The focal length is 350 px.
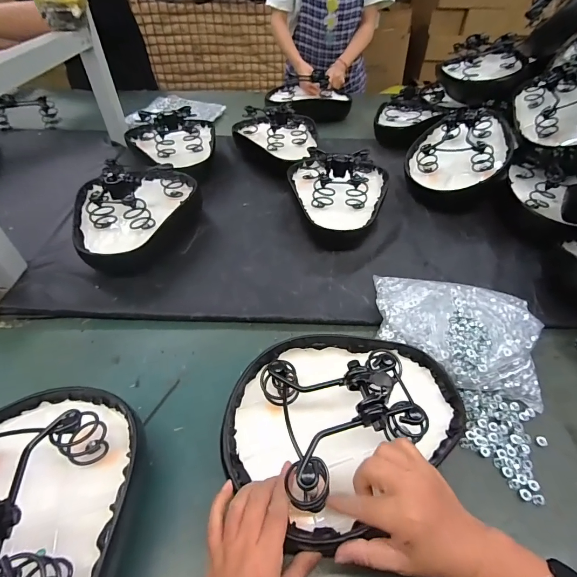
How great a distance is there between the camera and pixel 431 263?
65.8 centimetres

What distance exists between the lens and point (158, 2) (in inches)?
68.56

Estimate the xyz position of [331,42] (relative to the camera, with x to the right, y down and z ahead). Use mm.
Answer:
(153, -869, 1201)

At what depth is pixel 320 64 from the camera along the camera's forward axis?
1.245m

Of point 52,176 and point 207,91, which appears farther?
point 207,91

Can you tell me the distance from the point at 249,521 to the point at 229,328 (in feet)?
0.961

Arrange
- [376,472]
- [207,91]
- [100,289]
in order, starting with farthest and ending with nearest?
[207,91] > [100,289] > [376,472]

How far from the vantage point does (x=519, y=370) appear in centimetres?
48.3

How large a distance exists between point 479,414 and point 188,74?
2242 mm

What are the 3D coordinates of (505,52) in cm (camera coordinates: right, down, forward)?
(58.9, -64.3, 90.4)

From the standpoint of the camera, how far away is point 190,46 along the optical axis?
1911 millimetres

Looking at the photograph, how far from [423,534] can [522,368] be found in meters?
0.308

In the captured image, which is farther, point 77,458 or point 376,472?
point 77,458

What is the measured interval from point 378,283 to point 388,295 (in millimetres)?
46

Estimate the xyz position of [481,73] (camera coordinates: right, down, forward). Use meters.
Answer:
(0.555, -0.620, 0.961)

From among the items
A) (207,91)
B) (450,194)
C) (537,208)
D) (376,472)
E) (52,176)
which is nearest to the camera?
(376,472)

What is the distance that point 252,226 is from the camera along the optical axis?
0.744 meters

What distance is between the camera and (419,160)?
778 millimetres

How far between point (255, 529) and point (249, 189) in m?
0.699

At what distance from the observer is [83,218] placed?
62.9cm

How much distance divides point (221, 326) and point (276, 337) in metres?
0.091

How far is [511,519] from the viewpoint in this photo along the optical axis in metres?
0.394

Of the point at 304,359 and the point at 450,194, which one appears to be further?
the point at 450,194
